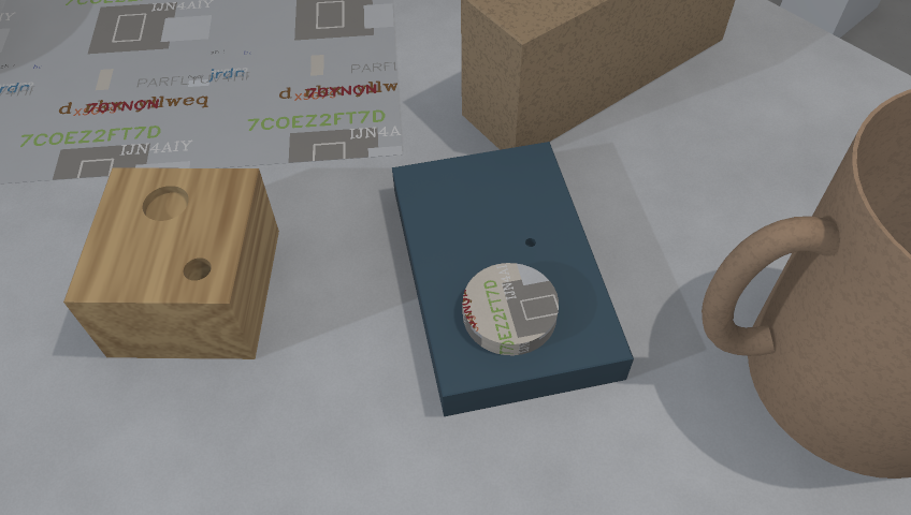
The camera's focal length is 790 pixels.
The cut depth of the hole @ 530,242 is 0.4 centimeters.
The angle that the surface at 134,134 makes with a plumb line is 90 degrees.
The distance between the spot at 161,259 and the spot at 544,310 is 13.7 centimeters.
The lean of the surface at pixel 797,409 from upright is 1 degree.
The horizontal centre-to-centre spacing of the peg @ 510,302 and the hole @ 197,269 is 11.0 centimeters.
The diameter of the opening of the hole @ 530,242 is 0.4 centimeters.
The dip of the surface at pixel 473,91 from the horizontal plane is 90 degrees.
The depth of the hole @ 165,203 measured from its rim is 0.4 centimeters.
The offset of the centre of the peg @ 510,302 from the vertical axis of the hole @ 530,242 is 3.4 centimeters.
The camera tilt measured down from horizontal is 54 degrees.
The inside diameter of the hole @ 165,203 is 1.7 centimeters.
